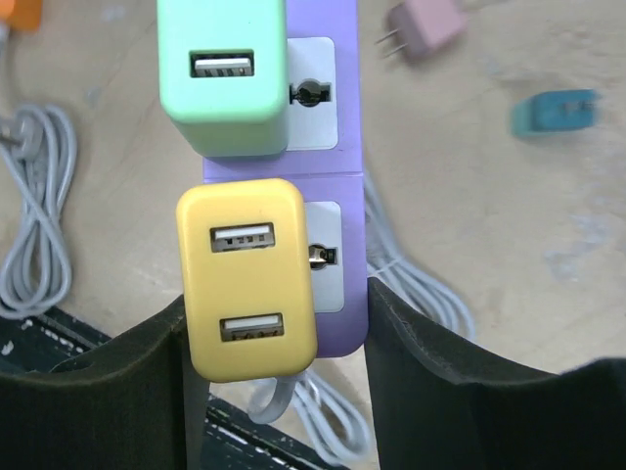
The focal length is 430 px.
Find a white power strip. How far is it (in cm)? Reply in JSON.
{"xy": [312, 64], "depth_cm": 12.2}
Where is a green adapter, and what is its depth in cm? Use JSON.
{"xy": [222, 38], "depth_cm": 8.6}
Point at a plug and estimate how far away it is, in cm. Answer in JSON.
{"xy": [243, 234], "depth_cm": 9.4}
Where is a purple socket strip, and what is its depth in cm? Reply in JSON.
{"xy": [323, 171], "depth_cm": 12.3}
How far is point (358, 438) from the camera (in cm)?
37.4
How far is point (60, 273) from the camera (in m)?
0.36
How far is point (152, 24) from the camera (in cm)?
34.8
